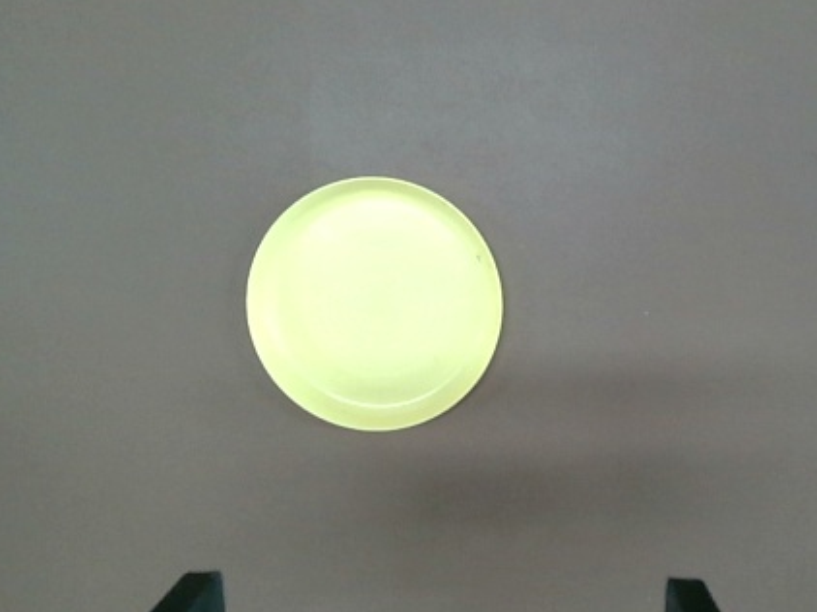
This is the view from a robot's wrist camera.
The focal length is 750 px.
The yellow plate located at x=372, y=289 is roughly 7.4 inches across.
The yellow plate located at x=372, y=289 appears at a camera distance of 21.9 inches.
